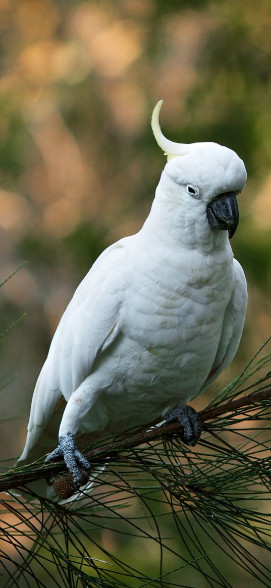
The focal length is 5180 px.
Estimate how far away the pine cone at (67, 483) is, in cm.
434.6
